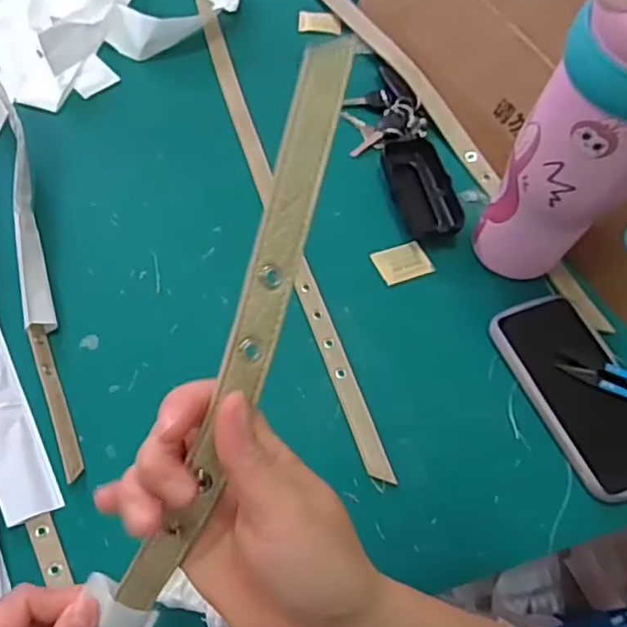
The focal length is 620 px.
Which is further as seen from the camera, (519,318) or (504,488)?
(519,318)

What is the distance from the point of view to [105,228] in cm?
57.0

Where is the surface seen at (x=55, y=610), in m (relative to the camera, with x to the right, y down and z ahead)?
(-0.129, 0.149, 0.279)

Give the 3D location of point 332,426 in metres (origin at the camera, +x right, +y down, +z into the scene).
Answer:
(0.011, 0.094, 0.511)

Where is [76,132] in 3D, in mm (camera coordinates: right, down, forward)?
(-249, -188, 622)

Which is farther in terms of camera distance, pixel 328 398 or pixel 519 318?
pixel 519 318

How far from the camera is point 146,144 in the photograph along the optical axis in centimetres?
63.0

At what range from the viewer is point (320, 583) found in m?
0.228

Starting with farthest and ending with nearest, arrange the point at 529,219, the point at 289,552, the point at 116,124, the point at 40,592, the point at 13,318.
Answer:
the point at 116,124, the point at 529,219, the point at 13,318, the point at 40,592, the point at 289,552

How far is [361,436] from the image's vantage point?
50.9 centimetres

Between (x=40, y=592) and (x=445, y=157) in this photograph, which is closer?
(x=40, y=592)

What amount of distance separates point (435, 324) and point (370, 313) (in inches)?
2.33

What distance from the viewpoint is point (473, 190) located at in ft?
2.196

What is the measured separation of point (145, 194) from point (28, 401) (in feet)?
0.785

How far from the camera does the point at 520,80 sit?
64.7 centimetres

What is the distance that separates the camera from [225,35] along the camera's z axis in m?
0.741

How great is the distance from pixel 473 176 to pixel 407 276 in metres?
0.157

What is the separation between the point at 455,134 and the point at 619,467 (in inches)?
14.18

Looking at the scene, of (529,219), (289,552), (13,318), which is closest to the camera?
(289,552)

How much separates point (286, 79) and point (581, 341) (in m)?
0.399

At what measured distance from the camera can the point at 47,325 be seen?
0.495 m

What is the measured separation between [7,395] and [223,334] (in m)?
0.190

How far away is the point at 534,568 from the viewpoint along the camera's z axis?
48.72 inches
